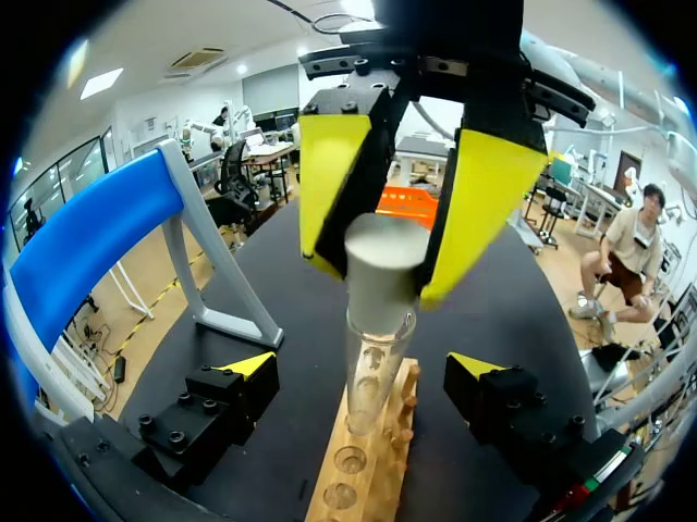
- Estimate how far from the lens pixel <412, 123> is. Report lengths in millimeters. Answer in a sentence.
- From the lens, pixel <412, 123> is about 4026 millimeters away.
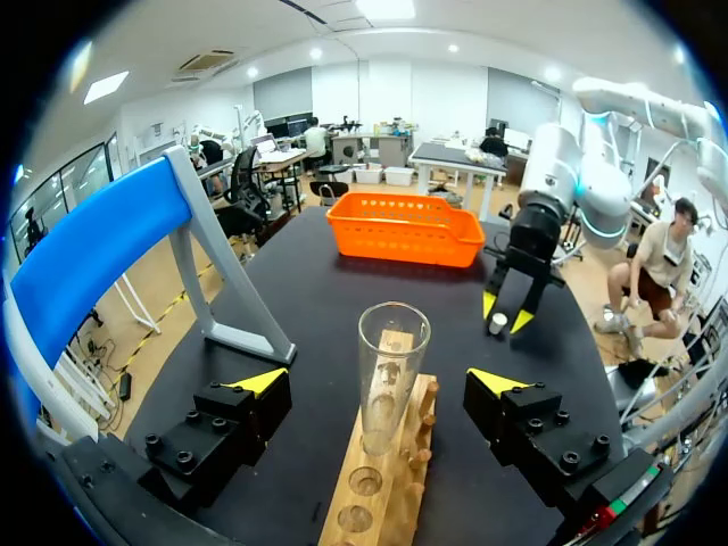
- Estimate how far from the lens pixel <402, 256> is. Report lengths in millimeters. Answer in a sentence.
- From the lens, pixel <402, 256> is about 454 millimeters away.
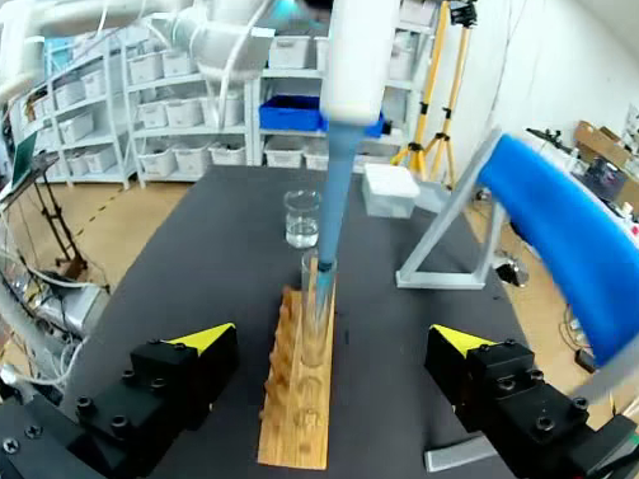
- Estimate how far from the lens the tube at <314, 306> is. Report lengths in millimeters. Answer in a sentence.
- From the lens, the tube at <314, 306> is about 171 millimeters away.
